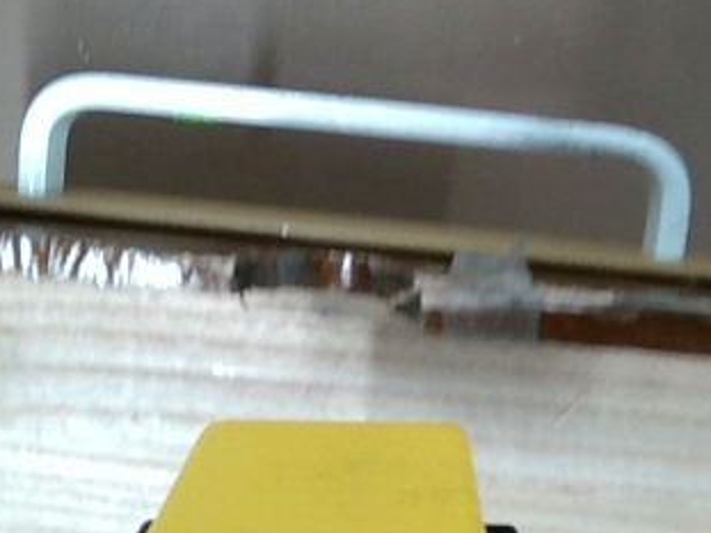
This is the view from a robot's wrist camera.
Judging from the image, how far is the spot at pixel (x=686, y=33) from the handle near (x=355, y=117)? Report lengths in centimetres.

18.7 cm

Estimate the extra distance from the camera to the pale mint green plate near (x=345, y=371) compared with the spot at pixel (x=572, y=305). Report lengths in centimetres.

I can't tell, because I don't see any pale mint green plate.

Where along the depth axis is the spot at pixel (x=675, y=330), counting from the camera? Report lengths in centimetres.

18.7 cm

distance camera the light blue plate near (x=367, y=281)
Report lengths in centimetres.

I can't tell, because I don't see any light blue plate.

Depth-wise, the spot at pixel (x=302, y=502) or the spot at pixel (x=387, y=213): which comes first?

The spot at pixel (x=302, y=502)

